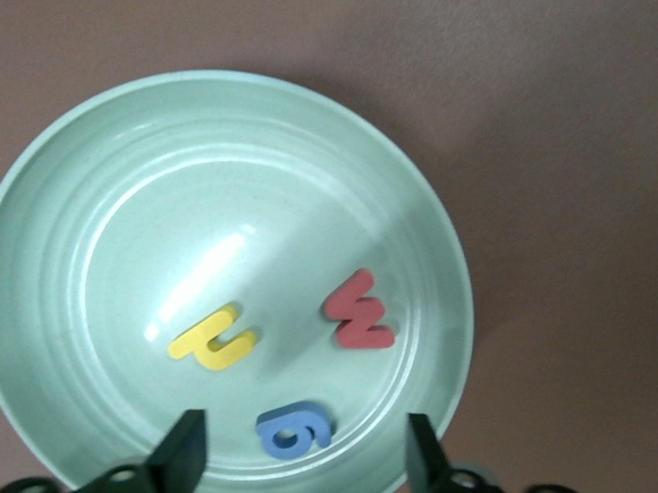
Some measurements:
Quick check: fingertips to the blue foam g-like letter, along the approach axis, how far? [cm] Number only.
3.9
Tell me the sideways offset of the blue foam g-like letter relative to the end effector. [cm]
left 0.7
